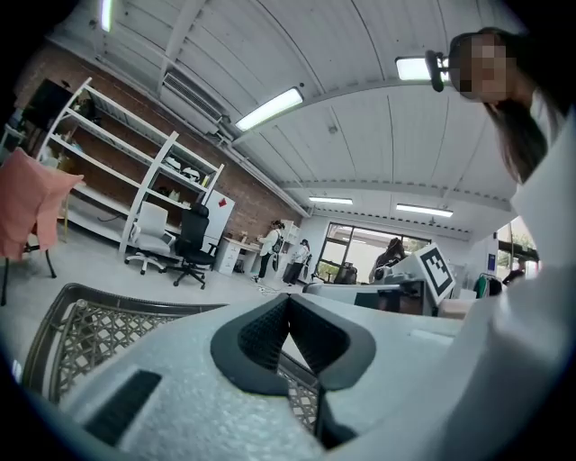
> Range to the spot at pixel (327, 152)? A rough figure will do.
231 cm.
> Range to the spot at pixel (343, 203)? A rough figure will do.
411 cm.
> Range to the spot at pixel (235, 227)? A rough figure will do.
338 cm.
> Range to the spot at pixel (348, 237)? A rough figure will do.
467 cm.
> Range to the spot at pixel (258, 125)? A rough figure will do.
193 cm.
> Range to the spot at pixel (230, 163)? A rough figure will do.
297 cm.
